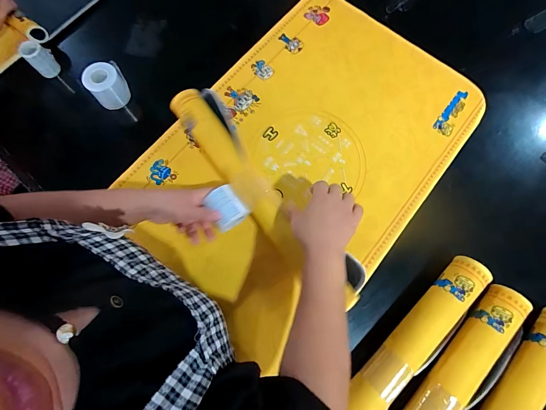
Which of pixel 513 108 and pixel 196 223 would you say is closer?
pixel 196 223

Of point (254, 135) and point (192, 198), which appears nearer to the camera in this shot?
point (192, 198)

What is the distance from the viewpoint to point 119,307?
271 millimetres

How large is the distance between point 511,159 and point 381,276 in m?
0.381

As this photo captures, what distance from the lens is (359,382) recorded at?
1.539 ft

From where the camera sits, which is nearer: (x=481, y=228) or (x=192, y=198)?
(x=192, y=198)

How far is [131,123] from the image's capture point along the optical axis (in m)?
0.676

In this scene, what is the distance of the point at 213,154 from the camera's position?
0.596m

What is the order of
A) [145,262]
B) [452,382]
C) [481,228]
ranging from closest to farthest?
[145,262]
[452,382]
[481,228]

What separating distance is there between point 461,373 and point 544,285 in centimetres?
25.5

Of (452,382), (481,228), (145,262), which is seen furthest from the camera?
(481,228)

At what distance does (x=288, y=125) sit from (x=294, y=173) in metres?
0.108

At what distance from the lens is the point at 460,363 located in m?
0.470

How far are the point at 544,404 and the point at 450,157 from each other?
1.420 ft

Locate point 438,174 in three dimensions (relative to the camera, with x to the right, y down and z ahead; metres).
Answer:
(0.336, -0.061, 0.597)

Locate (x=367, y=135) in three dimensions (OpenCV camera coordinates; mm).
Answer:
(197, -145, 610)

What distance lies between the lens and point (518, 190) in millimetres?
600

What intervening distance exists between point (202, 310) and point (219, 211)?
0.722 ft

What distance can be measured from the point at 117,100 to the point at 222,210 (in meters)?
0.339

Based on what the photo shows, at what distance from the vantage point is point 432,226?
1.906ft

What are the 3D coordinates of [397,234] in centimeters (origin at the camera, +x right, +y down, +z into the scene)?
(24.0, 5.6, 56.7)

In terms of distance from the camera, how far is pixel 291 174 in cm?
58.6

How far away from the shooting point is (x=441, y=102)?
2.073 ft
